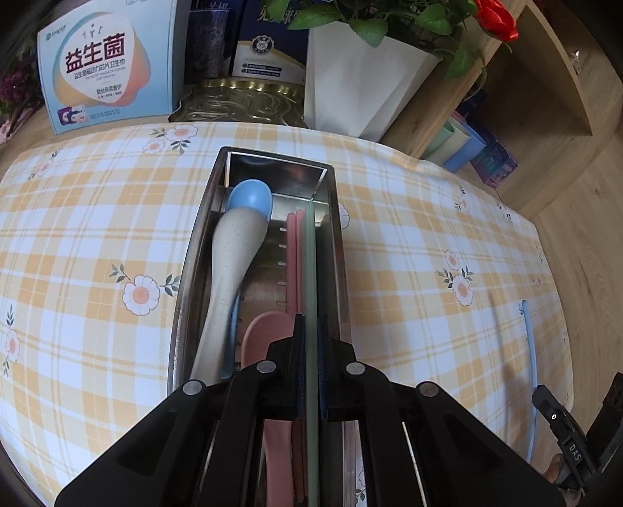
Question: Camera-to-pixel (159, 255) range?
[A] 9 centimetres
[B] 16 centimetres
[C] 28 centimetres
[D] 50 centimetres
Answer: [B]

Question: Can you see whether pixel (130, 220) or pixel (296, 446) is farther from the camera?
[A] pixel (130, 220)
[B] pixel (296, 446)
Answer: [A]

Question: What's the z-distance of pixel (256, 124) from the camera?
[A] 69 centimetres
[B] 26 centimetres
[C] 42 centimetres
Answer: [B]

